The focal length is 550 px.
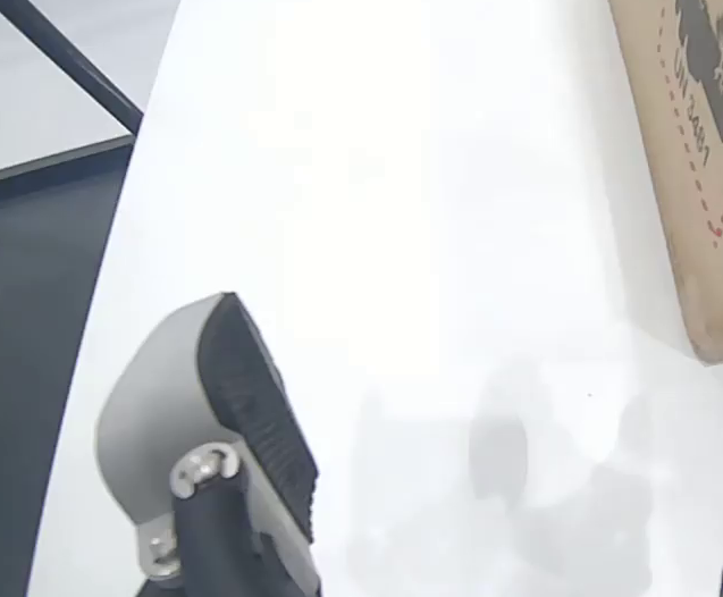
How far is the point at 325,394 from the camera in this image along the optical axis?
0.259 m

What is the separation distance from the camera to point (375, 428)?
24.3 centimetres

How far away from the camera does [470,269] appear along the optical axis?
0.258 m

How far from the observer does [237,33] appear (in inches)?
15.12

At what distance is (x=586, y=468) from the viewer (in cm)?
20.2

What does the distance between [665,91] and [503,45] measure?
0.138 m

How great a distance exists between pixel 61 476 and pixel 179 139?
0.643ft

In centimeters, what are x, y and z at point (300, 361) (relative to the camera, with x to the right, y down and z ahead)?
(-2.8, 3.0, 27.1)

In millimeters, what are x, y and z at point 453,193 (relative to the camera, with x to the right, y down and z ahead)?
(47, -54, 279)

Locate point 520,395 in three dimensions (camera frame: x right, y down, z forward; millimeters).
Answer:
(67, 42, 224)

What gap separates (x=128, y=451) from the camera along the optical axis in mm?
90

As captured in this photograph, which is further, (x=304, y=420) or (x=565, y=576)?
(x=304, y=420)

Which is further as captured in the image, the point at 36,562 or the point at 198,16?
the point at 198,16

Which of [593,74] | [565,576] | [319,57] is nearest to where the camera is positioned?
[565,576]

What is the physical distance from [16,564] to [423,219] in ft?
1.673

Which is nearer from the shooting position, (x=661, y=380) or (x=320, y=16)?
(x=661, y=380)

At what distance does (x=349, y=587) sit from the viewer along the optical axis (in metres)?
0.218

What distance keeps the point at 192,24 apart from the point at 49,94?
135.8 centimetres

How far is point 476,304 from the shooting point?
250 mm

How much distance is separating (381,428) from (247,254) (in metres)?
0.124

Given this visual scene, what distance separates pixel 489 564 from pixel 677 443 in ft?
0.290

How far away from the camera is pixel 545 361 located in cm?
22.6

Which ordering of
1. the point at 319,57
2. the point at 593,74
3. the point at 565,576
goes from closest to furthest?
the point at 565,576 → the point at 593,74 → the point at 319,57
